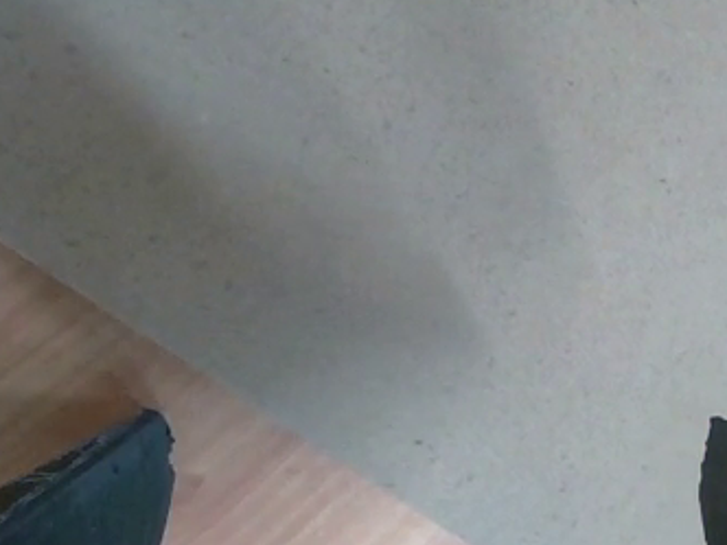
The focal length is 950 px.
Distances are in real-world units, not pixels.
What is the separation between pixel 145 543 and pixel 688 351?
13.3cm

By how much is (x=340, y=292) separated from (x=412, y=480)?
4.5 cm

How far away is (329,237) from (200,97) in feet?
0.104

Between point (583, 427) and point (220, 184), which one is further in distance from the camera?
point (583, 427)

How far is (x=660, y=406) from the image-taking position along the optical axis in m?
0.216

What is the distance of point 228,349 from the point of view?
6.03 inches

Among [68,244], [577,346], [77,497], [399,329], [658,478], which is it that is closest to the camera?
[77,497]

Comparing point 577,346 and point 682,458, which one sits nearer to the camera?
point 577,346

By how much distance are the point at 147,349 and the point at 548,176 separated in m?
0.080

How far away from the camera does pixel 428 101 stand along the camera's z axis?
158 mm

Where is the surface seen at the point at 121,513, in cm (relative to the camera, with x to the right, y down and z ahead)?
(-3.3, 3.3, 13.0)

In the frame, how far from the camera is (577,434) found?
0.666 ft

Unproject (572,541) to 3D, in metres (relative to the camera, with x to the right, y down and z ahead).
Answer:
(0.049, 0.063, 0.214)

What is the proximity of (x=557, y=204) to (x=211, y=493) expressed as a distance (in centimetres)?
8.3

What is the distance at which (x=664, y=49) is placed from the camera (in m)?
0.183

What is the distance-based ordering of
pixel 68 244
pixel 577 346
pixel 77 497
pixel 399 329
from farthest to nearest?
pixel 577 346 > pixel 399 329 > pixel 68 244 > pixel 77 497

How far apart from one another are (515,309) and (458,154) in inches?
1.40

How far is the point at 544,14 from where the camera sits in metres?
0.165

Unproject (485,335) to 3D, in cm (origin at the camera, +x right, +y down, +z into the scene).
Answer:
(2.4, 1.2, 18.1)

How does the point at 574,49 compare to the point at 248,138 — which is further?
the point at 574,49

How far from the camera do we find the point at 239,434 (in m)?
0.160

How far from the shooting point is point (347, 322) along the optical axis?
0.163 m

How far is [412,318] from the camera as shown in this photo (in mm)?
170
